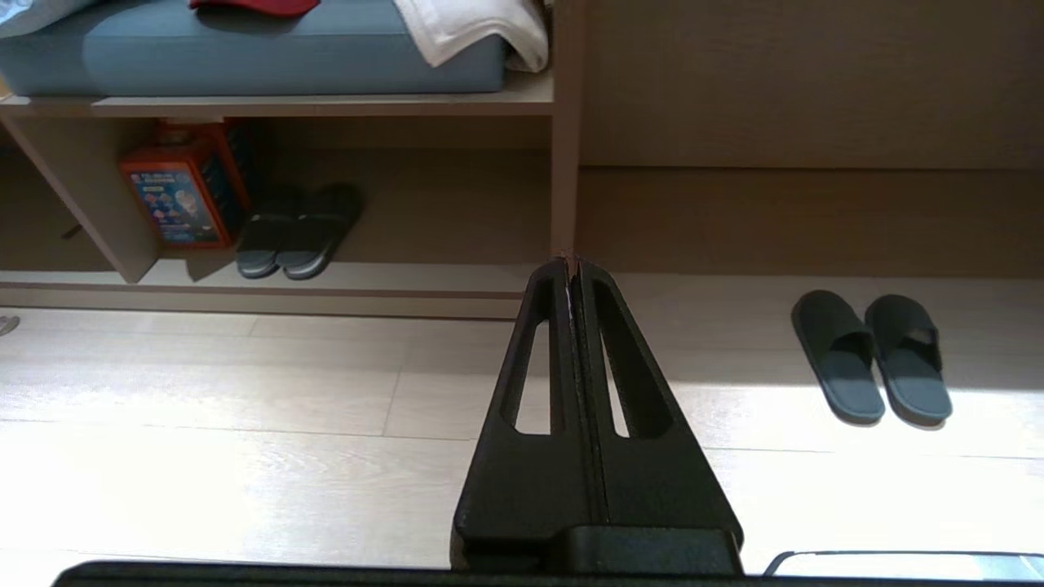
width of the orange box at column 175, row 176 in scene (millimetres): 158
the orange box at column 175, row 176 or the blue cushion at column 135, row 47 in front: blue cushion
the blue cushion at column 135, row 47–the orange box at column 175, row 176 distance (millimetres): 293
